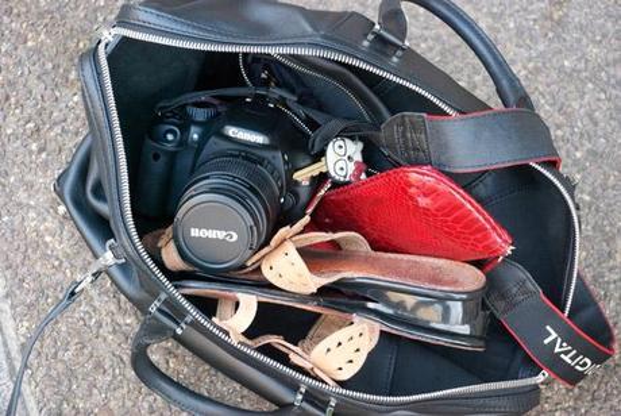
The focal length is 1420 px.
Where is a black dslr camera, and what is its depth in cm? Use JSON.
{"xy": [224, 178], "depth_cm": 103.7}
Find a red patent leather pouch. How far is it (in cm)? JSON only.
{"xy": [415, 216], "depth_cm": 110.1}
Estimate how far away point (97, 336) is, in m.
1.274
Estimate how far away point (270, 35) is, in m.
1.048
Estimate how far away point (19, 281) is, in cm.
127.9
